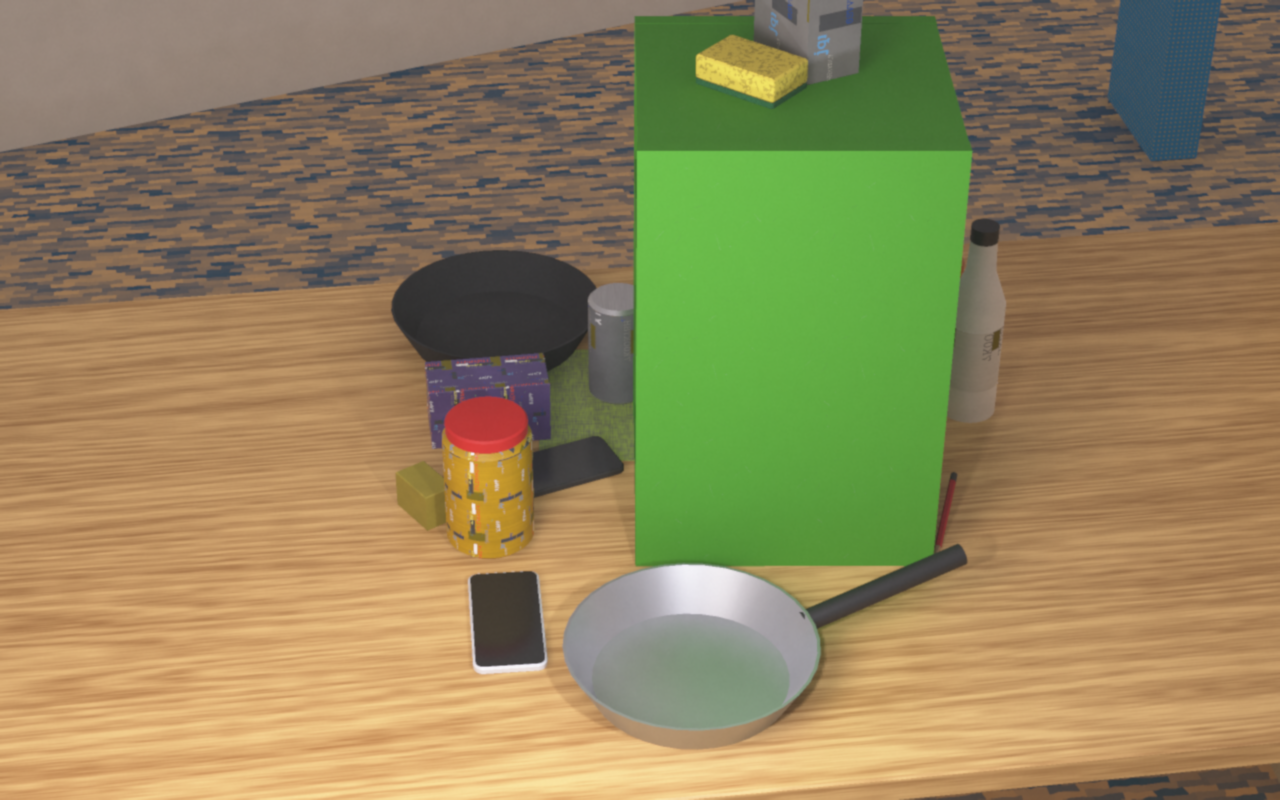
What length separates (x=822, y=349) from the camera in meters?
2.16

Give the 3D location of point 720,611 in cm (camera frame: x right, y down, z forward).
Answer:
(7.8, 20.5, 223.1)

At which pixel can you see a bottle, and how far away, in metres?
(977, 329), 2.448 metres

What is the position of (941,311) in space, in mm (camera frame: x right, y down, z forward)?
(280, -82, 2136)

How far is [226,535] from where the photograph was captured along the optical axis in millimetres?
2342

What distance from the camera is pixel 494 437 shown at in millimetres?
2235

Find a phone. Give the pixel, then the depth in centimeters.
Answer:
(573, 465), 243.0 centimeters

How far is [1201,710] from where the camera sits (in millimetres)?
2128

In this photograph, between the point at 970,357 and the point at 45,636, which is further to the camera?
the point at 970,357

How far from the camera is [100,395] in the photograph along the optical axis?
100.46 inches

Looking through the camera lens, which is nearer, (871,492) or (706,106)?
(706,106)

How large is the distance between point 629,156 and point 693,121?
241.6 cm

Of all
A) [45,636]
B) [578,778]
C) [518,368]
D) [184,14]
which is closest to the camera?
[578,778]

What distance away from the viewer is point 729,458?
2228 millimetres

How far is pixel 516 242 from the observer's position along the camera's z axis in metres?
4.21

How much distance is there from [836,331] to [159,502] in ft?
2.44

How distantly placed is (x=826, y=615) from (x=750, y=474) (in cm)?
16.2

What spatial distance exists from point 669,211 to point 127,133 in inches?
107.24

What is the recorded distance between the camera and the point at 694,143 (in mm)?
2051
